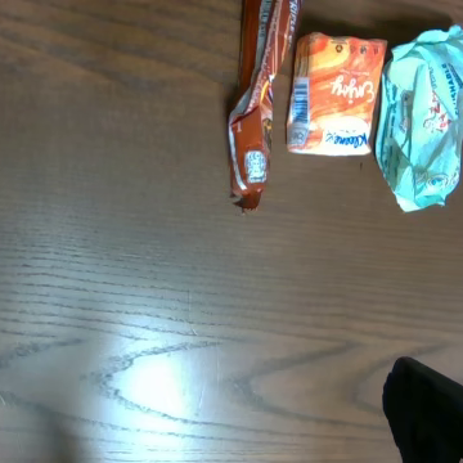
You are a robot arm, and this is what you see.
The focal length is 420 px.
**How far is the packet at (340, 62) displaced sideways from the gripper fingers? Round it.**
Best guess: 10 cm to the right.

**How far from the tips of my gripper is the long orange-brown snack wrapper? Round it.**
18 cm from the fingertips.

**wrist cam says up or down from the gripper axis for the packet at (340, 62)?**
Move up in the image.

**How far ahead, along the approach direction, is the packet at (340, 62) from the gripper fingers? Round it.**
21 cm.

